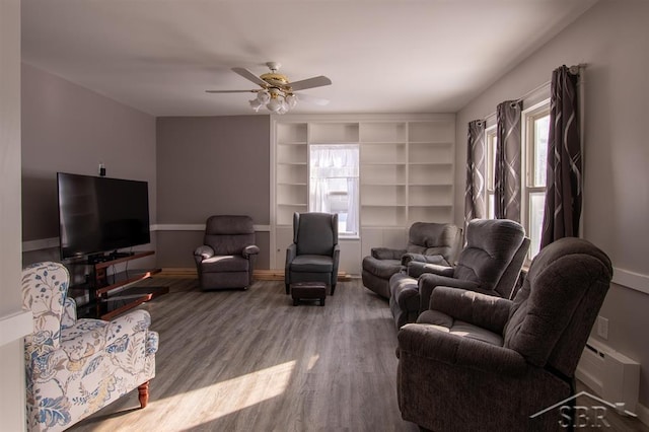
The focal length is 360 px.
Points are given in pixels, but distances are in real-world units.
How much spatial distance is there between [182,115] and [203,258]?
8.05 feet

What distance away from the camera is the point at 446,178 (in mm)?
5863

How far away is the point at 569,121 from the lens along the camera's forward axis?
2562mm

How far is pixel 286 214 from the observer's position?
20.1 ft

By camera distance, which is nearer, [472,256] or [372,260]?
[472,256]

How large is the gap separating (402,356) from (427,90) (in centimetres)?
366

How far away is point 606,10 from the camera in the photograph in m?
2.37

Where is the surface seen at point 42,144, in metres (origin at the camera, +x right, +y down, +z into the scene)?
(-2.93, -0.74, 3.78)

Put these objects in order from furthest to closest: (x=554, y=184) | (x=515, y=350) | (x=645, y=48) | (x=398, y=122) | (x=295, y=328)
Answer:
(x=398, y=122), (x=295, y=328), (x=554, y=184), (x=645, y=48), (x=515, y=350)

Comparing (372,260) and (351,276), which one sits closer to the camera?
(372,260)

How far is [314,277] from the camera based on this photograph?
4.73 meters

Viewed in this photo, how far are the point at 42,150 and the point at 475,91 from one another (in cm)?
497

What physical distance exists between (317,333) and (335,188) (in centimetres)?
304

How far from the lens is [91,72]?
12.8 ft

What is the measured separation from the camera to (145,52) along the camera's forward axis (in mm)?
3350

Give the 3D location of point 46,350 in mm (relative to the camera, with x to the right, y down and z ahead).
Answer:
(-1305, 630, 1707)

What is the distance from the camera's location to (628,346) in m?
2.20

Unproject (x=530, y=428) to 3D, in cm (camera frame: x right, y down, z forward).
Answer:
(90, 93, 159)

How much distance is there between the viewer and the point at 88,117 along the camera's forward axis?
4.48 metres

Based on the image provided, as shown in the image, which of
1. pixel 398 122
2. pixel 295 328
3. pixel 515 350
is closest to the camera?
pixel 515 350

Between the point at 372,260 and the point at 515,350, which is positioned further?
the point at 372,260

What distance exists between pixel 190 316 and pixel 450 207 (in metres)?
4.14

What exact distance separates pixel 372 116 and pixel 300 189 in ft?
5.46
